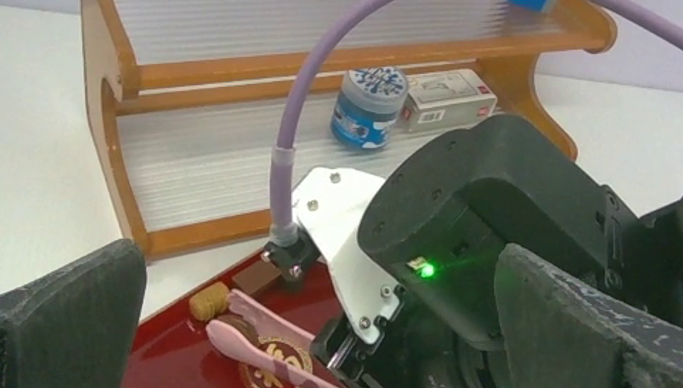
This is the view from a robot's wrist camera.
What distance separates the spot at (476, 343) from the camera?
Its depth is about 8.7 inches.
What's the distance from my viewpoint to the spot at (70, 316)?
Maybe 4.3 inches.
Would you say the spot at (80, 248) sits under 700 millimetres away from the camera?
yes
